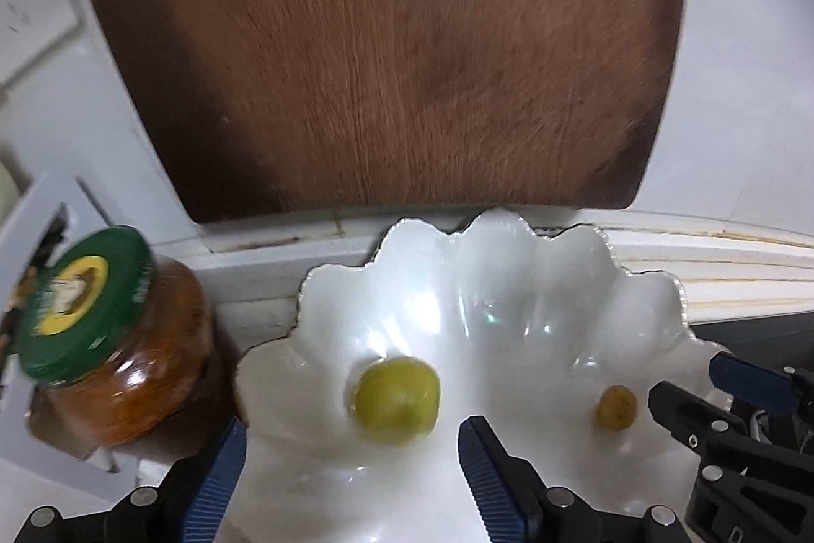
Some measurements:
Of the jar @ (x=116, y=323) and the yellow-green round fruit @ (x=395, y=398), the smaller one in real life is the yellow-green round fruit.
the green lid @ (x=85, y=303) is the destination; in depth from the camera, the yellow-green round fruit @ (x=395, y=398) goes closer
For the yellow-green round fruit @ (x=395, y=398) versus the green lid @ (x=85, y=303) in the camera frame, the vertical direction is down.
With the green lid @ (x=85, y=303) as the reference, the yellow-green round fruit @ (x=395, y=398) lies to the right in the picture.
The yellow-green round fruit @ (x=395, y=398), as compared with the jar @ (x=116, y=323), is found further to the right in the image.
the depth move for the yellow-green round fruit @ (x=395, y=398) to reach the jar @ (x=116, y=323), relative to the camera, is closer
